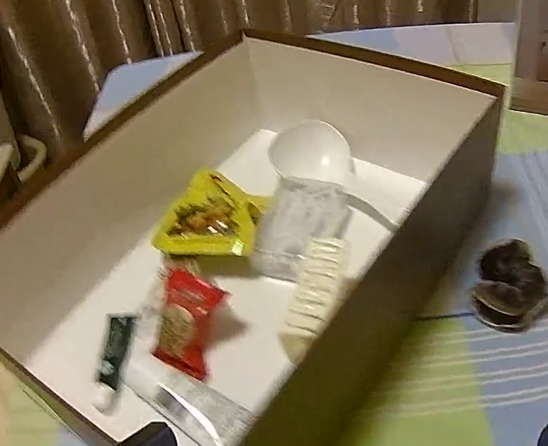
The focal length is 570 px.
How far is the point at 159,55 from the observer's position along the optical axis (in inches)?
63.24

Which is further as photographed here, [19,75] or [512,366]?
[19,75]

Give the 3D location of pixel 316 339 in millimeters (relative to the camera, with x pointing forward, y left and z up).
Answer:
(247, -19, -51)

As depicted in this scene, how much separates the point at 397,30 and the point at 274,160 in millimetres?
341

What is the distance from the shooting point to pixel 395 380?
0.356m

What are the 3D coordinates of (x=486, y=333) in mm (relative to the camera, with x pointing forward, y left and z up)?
(369, -147, -75)

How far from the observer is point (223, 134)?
0.531m

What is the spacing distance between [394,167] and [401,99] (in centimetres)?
7.3

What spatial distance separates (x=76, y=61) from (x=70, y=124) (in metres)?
0.230

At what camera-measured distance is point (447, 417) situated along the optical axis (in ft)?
1.077

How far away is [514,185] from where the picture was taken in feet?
1.545

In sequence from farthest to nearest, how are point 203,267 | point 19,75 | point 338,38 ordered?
1. point 19,75
2. point 338,38
3. point 203,267

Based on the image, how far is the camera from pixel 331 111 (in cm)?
50.6

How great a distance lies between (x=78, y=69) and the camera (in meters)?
1.600

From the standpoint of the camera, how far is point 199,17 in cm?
156.3

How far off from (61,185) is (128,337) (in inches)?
4.79

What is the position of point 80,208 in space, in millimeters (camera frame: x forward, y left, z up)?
(417, 148, 14)

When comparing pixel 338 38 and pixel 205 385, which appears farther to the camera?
pixel 338 38

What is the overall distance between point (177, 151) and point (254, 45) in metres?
0.120

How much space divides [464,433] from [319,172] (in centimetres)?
26.1

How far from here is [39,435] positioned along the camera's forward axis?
369 mm

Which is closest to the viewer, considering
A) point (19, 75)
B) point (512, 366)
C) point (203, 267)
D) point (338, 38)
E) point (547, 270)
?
point (512, 366)

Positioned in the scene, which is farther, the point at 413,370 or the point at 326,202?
the point at 326,202
